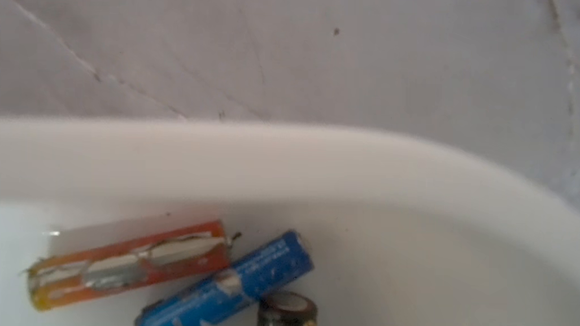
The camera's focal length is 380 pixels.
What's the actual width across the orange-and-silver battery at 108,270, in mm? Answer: 10 mm.
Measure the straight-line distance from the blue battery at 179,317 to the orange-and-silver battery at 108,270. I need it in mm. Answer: 19 mm.
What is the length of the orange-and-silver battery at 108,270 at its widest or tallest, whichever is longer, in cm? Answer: 4.5 cm.
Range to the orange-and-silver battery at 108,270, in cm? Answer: 8.4 cm.
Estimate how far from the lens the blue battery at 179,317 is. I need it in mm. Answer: 86 mm.
